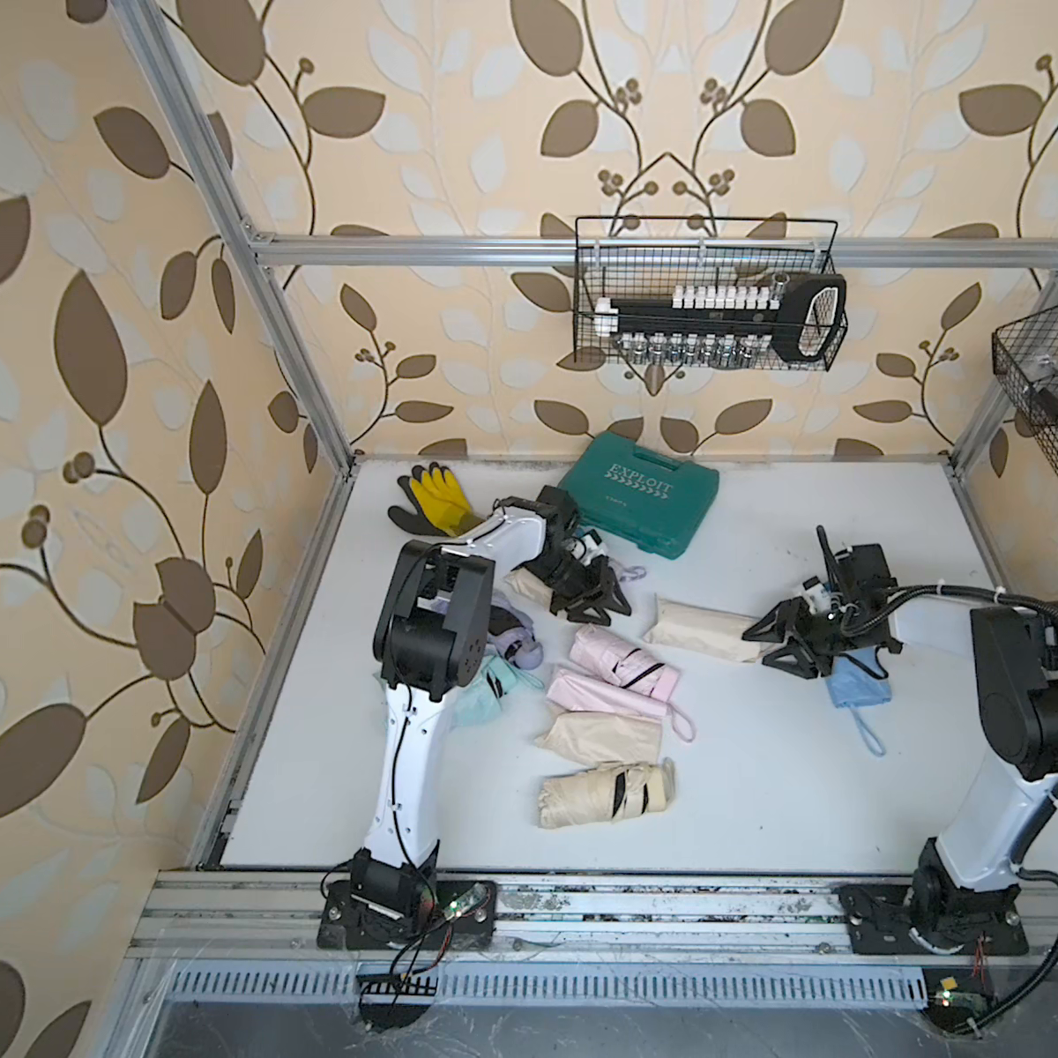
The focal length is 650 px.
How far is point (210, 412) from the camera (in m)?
0.880
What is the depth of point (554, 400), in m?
1.165
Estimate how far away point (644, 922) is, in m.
0.760
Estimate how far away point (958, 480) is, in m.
1.250
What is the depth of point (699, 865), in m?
0.794
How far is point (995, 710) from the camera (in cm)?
53.7
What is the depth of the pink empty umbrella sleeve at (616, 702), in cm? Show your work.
Actual size ≈ 20.1 cm
Opposite edges: (546, 685), (685, 718)
Size in the image = √((685 − 546)² + (718 − 685)²) = 143 px
Distance from the camera = focal length × actual size ÷ size in the image = 650 × 20.1 ÷ 143 = 91.4 cm
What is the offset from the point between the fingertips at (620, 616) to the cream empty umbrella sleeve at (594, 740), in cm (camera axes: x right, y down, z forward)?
-3.6, 14.7, -13.2
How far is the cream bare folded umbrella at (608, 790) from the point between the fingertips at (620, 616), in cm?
27.1
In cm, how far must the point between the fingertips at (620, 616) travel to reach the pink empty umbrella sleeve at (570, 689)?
14.8
